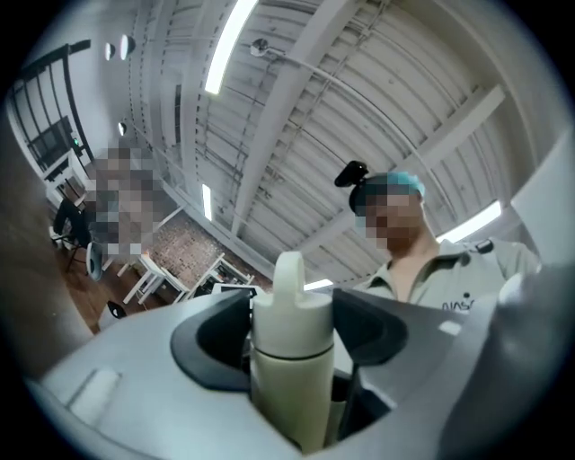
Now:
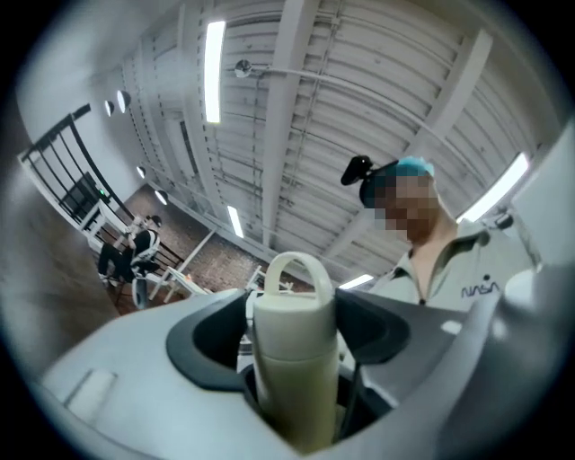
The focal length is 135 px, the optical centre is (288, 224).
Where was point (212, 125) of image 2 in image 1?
[208, 96]
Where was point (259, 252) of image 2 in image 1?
[225, 239]
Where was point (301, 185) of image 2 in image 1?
[283, 180]
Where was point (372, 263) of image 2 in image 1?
[334, 269]
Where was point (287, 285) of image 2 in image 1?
[249, 277]
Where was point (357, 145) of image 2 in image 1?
[346, 155]
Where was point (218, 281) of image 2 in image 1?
[177, 262]
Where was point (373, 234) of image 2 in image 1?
[341, 242]
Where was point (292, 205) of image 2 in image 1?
[269, 197]
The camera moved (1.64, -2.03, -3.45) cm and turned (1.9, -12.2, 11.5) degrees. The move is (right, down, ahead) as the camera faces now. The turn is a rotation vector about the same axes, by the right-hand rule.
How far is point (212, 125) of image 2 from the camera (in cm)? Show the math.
Same point in image 1: (208, 96)
Lens distortion: too large to triangulate
Depth ≈ 192.2 cm
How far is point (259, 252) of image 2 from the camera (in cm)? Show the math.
Same point in image 1: (225, 239)
Lens distortion: small
With the camera's turn undone = (225, 239) rotated by (-1.9, 12.2, -11.5) degrees = (261, 251)
Parallax in x = 261 - 259 = 2 px, too small to triangulate
Depth ≈ 411.2 cm
